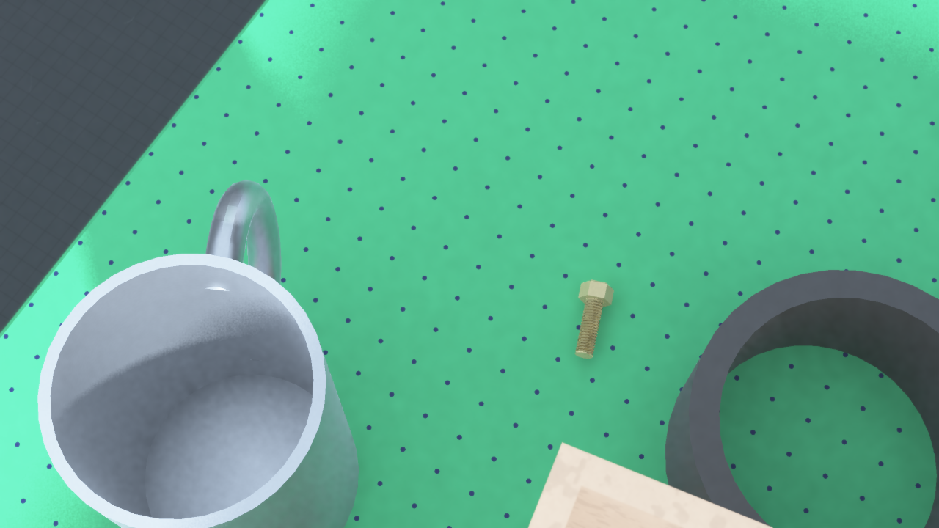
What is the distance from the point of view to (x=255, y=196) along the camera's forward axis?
36.5 cm

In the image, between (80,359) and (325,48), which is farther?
(325,48)

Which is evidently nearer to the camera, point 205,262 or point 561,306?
point 205,262

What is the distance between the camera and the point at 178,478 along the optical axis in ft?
1.366

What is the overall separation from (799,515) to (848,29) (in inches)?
6.81

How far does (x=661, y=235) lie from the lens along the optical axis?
0.449 meters

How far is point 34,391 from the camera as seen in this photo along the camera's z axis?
43.0 centimetres

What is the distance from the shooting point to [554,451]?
1.390ft

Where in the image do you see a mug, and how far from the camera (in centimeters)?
(200,391), 42.6 centimeters

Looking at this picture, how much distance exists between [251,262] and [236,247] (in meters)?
0.056

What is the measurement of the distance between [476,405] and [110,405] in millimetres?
116

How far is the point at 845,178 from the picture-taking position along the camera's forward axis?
45.6cm

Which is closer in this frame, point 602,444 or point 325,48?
point 602,444

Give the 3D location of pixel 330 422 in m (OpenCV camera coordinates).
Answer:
(-0.035, 0.039, 0.337)

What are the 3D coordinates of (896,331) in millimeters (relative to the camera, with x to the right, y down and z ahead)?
(127, 20, 403)

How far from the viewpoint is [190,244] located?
0.447 meters

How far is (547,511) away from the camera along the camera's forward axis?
19.8cm
